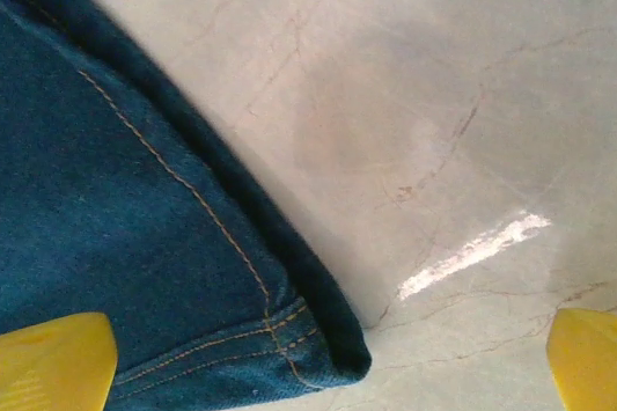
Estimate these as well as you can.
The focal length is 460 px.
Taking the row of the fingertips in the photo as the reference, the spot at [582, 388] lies below it.
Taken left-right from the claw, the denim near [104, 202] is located 69 millimeters left.
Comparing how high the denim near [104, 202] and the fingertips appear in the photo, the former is higher.
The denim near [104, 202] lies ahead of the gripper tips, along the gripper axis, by 53 millimeters.
